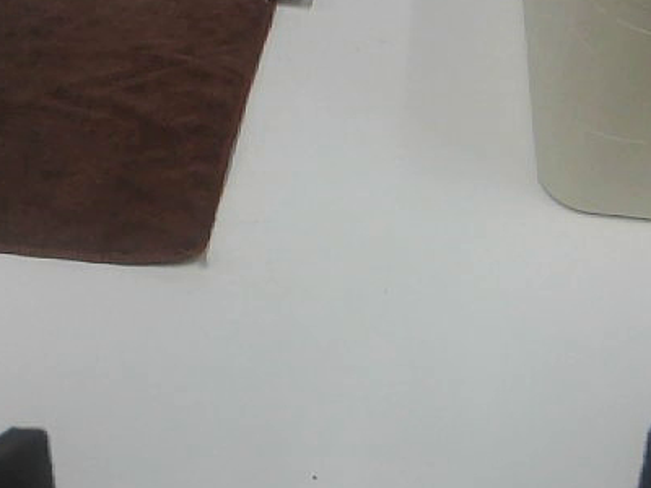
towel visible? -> Yes
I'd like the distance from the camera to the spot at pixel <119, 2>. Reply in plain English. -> It's roughly 60.9 centimetres from the lens.
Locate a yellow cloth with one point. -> This image doesn't seem to have a yellow cloth in it.
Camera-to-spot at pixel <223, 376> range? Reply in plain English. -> It's 40.7 centimetres away.
